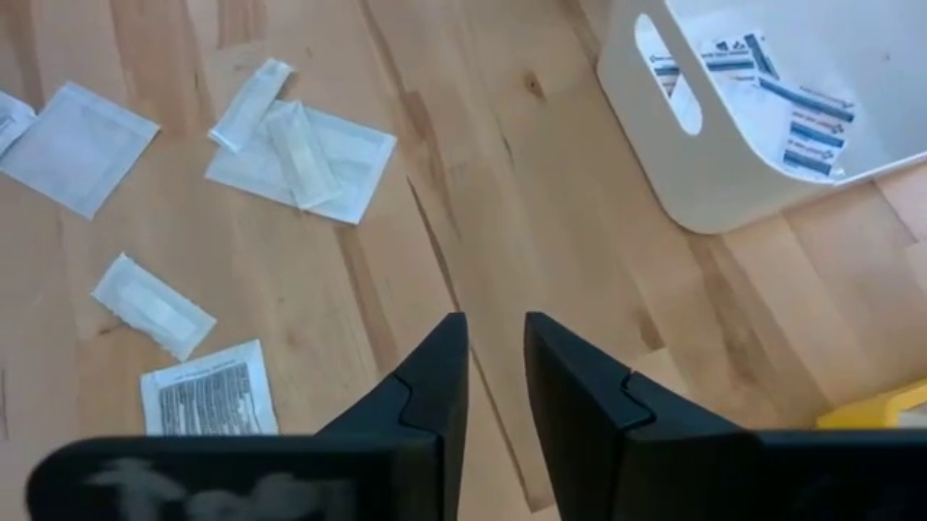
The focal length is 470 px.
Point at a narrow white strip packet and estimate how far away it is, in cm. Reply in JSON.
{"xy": [155, 310], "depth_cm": 22.6}
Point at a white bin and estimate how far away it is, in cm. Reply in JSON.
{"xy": [848, 45], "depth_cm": 26.3}
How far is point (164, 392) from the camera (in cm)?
21.5
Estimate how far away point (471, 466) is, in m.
0.208
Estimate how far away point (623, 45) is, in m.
0.222
